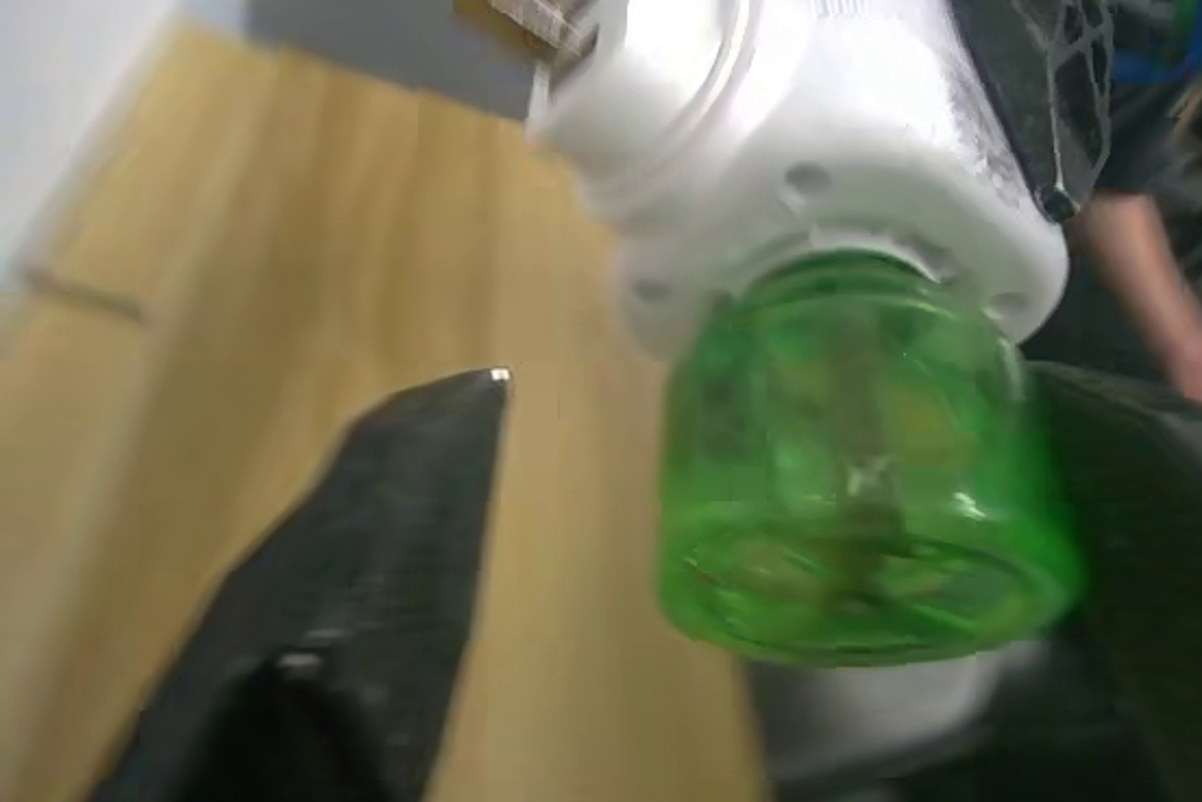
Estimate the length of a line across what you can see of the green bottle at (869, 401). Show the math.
Real span ≈ 4.6 cm
Edge pixels: (869, 253), (869, 665)
Span in the image = 665 − 253 = 412 px
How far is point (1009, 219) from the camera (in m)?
0.100
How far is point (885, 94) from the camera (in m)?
0.095
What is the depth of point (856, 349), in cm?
8.7
